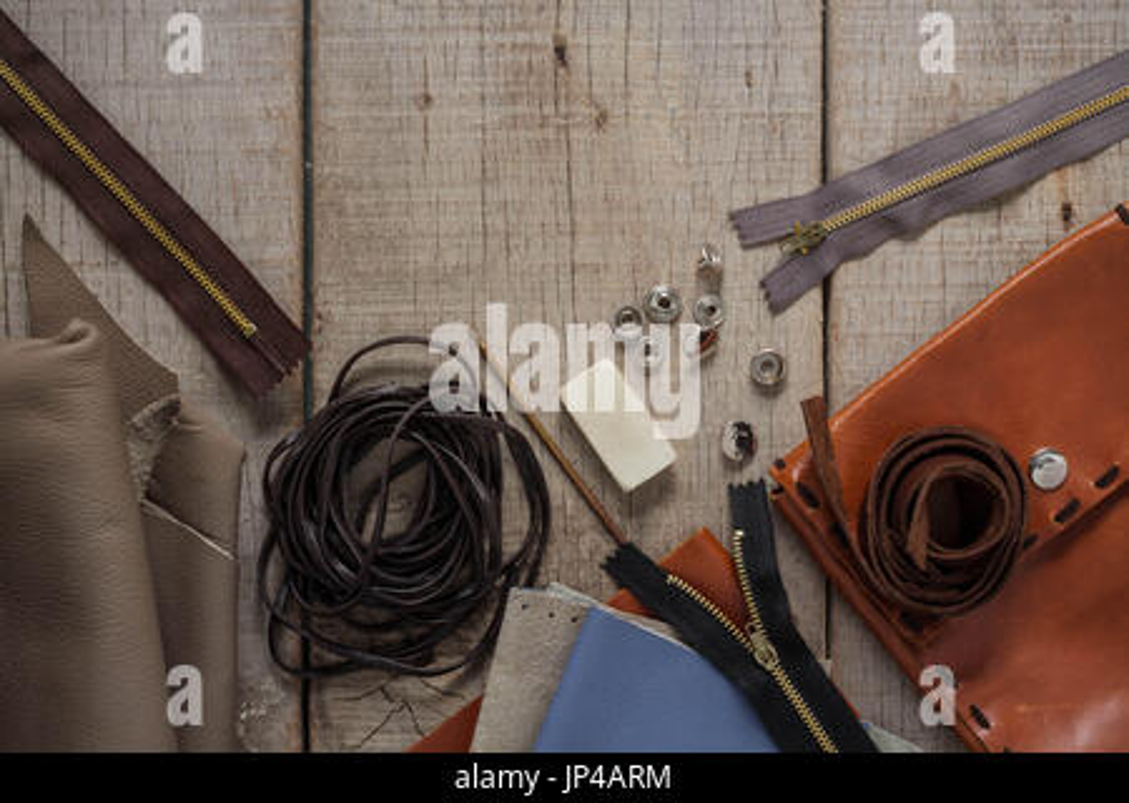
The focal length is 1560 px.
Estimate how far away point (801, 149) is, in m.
0.55
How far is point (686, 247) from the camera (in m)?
0.55
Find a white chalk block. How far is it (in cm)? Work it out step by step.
Pixel: (615, 425)
Edge pixels: (583, 372), (651, 475)
Size in pixels = √((651 − 583)² + (475 − 372)²) = 123 px
Actual size ≈ 4.2 cm
Distance = focal length × actual size ÷ size in pixels = 1560 × 4.2 ÷ 123 = 53.3 cm
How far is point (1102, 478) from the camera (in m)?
0.53
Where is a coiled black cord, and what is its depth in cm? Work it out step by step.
Pixel: (377, 563)
Edge pixels: (319, 676), (427, 340)
Size in pixels = √((427 − 319)² + (676 − 340)²) = 353 px
Actual size ≈ 12.0 cm
Distance = focal length × actual size ÷ size in pixels = 1560 × 12.0 ÷ 353 = 53.0 cm
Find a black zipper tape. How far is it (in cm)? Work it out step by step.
Pixel: (784, 626)
Edge pixels: (731, 485), (846, 751)
Size in pixels = √((846 − 731)² + (751 − 485)²) = 290 px
Actual size ≈ 9.8 cm
Distance = focal length × actual size ÷ size in pixels = 1560 × 9.8 ÷ 290 = 52.7 cm
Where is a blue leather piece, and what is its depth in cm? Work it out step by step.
Pixel: (646, 698)
Edge pixels: (560, 683), (758, 721)
Size in pixels = √((758 − 560)² + (721 − 683)²) = 202 px
Actual size ≈ 6.6 cm
Distance = focal length × actual size ÷ size in pixels = 1560 × 6.6 ÷ 202 = 51.0 cm
